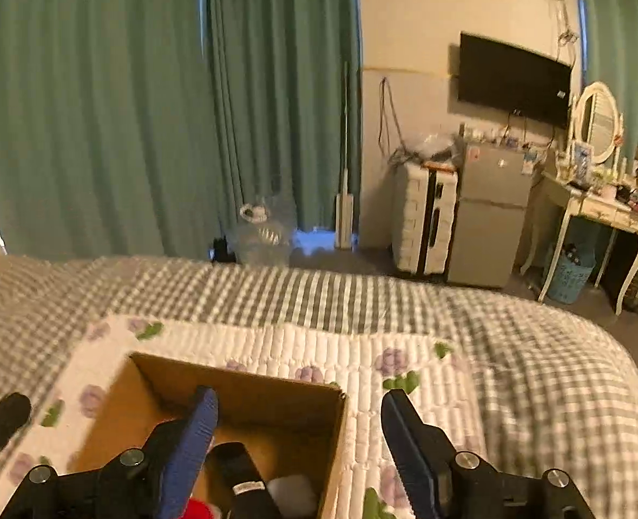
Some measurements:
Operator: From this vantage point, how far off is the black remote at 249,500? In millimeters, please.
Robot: 231
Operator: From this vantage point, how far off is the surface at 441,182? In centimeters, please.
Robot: 152.7
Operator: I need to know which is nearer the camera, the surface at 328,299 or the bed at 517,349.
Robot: bed at 517,349
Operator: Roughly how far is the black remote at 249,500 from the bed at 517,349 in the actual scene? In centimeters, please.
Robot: 35.4
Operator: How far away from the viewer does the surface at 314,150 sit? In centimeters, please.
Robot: 206.0
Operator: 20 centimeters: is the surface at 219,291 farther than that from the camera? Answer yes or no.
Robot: Yes
